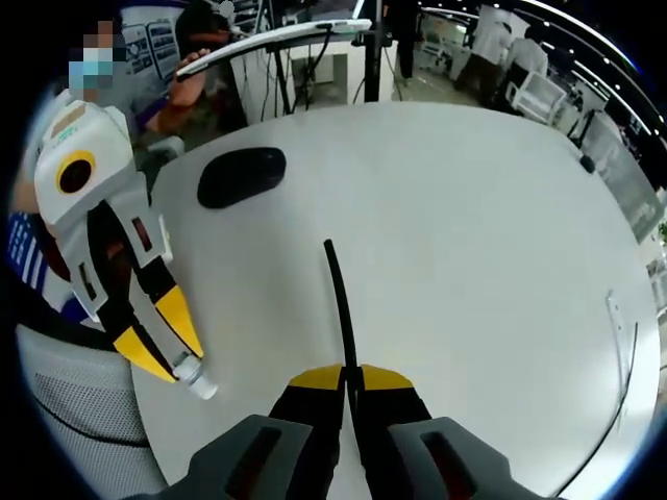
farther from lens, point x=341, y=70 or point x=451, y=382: Point x=341, y=70
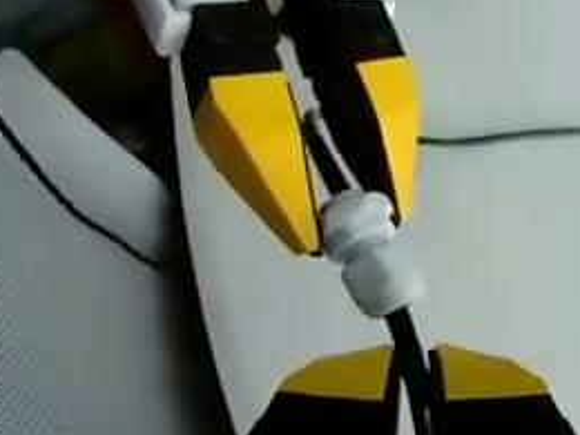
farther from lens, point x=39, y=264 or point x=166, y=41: Point x=39, y=264
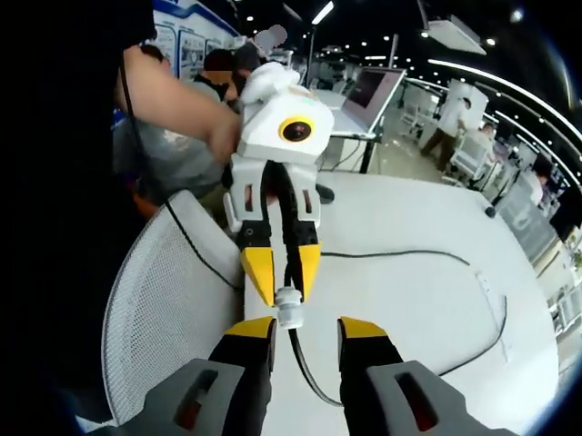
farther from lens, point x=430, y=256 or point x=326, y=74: Point x=326, y=74
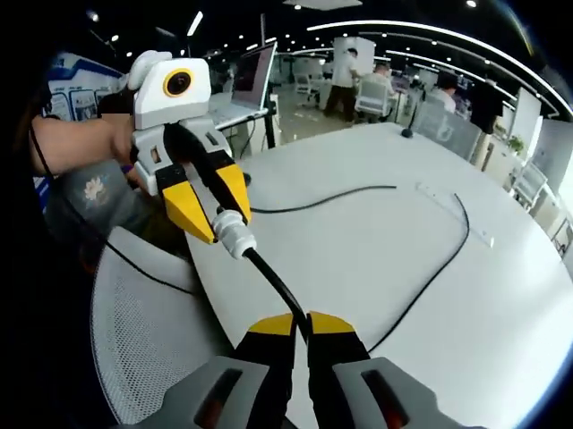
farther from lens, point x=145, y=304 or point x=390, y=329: Point x=390, y=329
